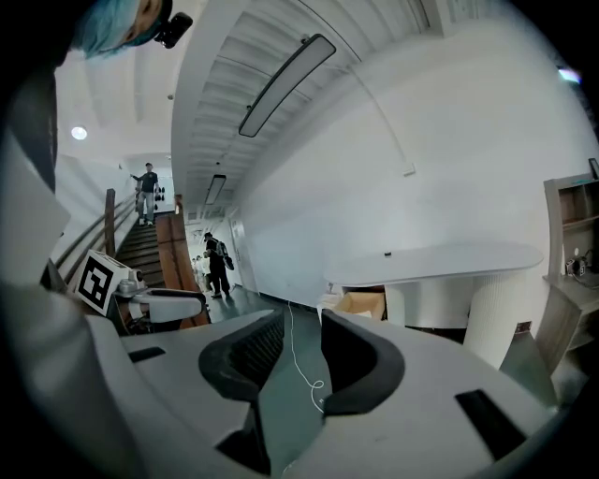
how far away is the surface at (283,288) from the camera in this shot The surface at (283,288) has a depth from the camera of 2160 mm.
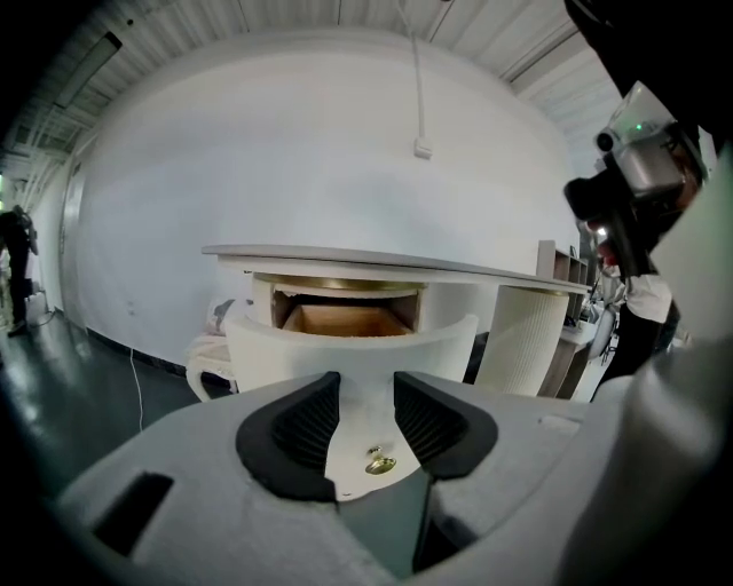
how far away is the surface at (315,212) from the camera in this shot The surface at (315,212) has a depth from the camera of 688 mm.
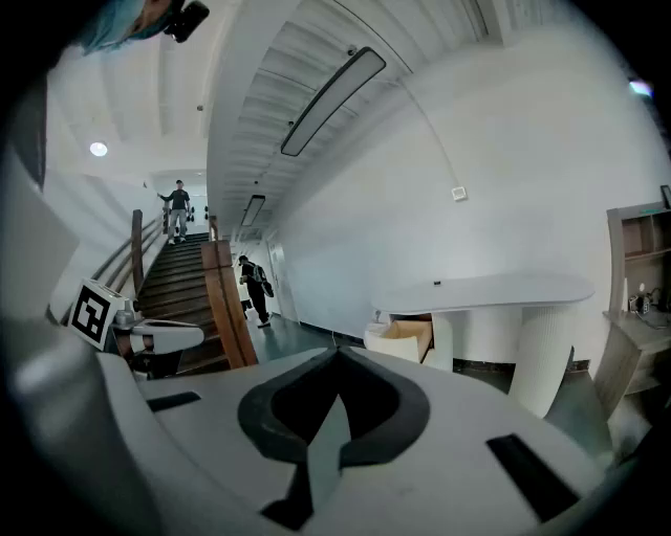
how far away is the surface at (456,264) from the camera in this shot The surface at (456,264) has a depth from the camera of 977 mm.
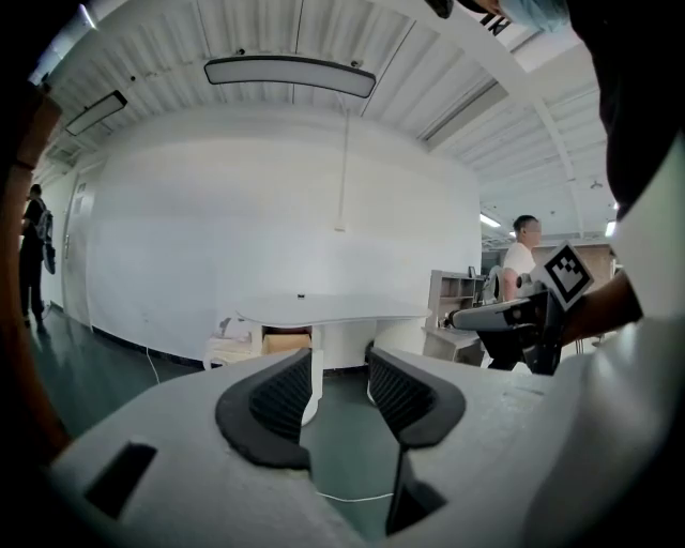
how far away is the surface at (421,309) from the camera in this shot The surface at (421,309) has a depth from the camera of 1020 mm.
